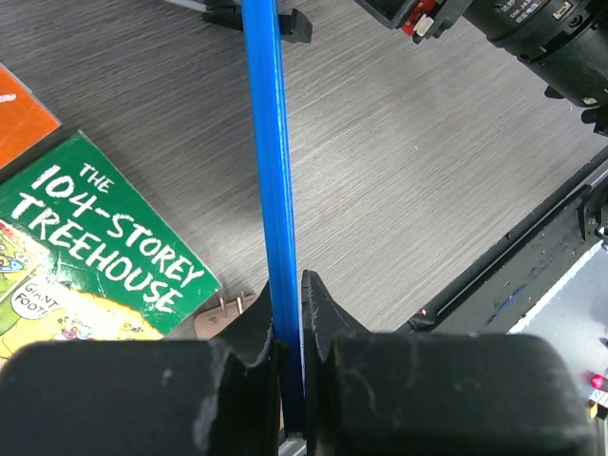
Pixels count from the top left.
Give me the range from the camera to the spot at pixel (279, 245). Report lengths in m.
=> approx. 0.088 m
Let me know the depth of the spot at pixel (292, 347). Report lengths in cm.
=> approx. 9.2 cm
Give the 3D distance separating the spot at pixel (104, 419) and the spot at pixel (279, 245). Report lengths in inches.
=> approx. 2.4 in
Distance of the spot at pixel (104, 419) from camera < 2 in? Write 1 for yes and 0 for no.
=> 1
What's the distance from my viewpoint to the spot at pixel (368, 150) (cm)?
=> approx. 34.1 cm
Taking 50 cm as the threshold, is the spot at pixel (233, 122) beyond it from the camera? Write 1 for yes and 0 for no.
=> 0
